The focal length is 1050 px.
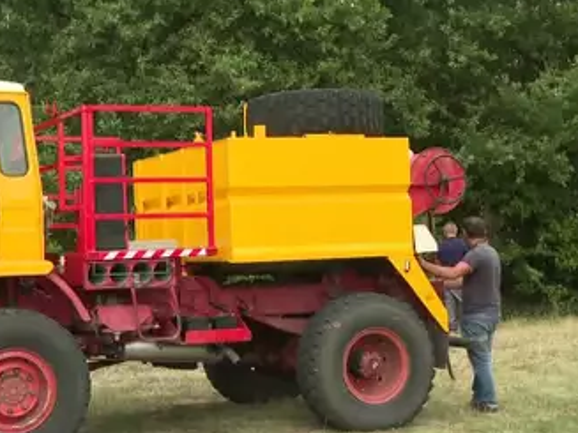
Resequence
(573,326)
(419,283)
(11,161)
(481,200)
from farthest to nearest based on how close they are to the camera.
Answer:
(481,200) → (573,326) → (419,283) → (11,161)

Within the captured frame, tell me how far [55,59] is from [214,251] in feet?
35.2

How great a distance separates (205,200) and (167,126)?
8.76 metres

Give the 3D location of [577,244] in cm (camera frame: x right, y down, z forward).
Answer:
(559, 56, 2106)

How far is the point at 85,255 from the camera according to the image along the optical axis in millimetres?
7738

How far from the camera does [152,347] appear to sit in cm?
814

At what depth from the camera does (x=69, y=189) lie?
28.6ft

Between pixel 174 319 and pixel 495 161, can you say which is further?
pixel 495 161

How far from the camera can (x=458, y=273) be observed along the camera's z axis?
29.8ft

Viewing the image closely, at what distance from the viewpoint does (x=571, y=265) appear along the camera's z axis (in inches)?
818

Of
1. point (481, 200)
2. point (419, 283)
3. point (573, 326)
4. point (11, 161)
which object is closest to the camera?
point (11, 161)

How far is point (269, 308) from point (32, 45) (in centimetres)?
1172

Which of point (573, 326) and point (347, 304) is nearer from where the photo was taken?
point (347, 304)

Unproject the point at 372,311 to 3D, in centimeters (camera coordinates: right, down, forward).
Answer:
(66, 77, 851)

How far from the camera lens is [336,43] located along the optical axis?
60.1ft

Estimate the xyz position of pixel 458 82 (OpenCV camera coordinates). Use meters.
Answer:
(3.24, -2.58, 20.67)

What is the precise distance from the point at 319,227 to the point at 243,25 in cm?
1025

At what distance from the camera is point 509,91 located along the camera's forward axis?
785 inches

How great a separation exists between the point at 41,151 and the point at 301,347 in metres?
3.34

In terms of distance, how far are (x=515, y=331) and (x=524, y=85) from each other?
5.67m

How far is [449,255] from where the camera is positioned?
1141cm

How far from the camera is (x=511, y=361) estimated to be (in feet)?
41.0

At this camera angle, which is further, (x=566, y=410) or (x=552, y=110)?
(x=552, y=110)
